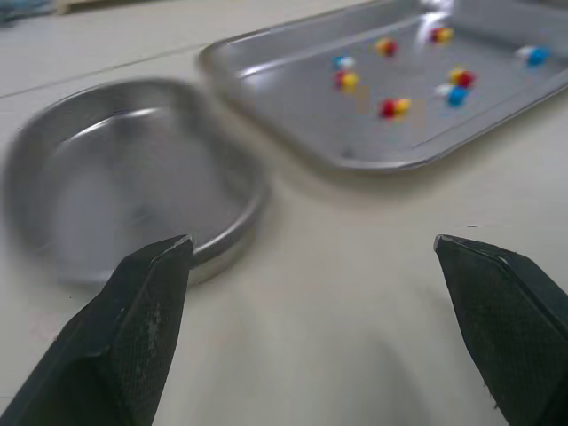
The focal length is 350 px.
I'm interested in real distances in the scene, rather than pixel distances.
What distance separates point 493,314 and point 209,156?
0.540 ft

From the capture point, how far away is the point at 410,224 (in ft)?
0.533

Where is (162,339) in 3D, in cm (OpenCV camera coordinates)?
(-2.7, 2.7, 7.5)

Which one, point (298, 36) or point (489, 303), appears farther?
point (298, 36)

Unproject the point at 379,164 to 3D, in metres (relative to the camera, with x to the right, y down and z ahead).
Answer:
(0.042, -0.023, 0.161)

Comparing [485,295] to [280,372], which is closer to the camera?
[485,295]

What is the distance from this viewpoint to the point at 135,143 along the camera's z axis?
0.216 meters

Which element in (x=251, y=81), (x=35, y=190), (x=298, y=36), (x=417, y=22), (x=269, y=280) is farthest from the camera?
(x=417, y=22)

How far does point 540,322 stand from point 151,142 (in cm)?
21.1

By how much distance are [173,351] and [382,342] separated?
7.4 centimetres

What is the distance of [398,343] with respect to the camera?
0.402 feet

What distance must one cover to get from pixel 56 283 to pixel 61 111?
0.147m

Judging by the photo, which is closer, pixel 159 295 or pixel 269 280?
pixel 159 295

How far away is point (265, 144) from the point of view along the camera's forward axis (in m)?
0.214

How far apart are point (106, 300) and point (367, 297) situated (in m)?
0.099

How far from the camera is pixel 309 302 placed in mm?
136

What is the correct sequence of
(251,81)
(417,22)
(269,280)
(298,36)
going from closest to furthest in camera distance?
(269,280) < (251,81) < (298,36) < (417,22)

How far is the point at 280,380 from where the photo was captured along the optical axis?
114mm

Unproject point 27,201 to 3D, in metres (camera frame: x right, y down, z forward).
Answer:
(-0.125, -0.006, 0.165)

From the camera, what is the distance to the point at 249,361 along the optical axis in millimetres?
119

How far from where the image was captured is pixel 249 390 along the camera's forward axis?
11.1 centimetres

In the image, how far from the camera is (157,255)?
7.8cm

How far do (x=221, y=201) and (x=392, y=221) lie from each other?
0.271 ft
